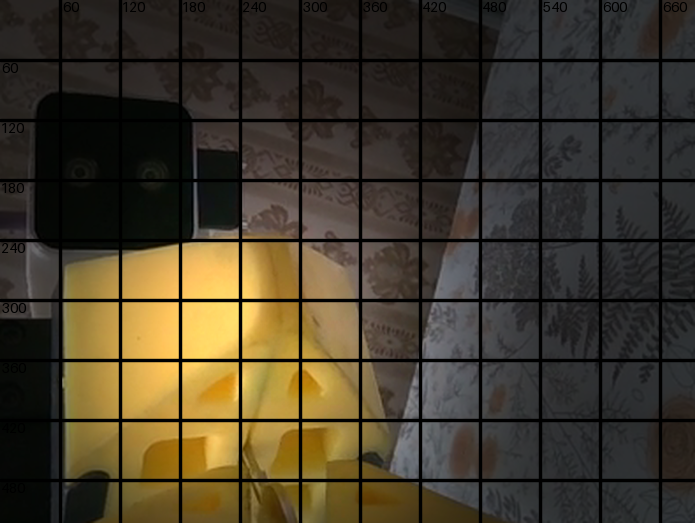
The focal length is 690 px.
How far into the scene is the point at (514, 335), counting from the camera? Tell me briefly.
47.8 cm.
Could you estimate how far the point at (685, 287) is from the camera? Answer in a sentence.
It's 32.8 cm away.
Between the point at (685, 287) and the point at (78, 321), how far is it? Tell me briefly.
Best guess: 29.9 cm.
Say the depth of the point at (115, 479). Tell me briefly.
9.5 cm.
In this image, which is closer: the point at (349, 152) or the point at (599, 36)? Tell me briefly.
The point at (599, 36), it seems.
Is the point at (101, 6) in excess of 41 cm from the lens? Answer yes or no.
Yes
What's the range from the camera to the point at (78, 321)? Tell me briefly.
About 9.9 cm from the camera.
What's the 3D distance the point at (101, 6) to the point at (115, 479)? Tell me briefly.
Just about 71.0 cm.
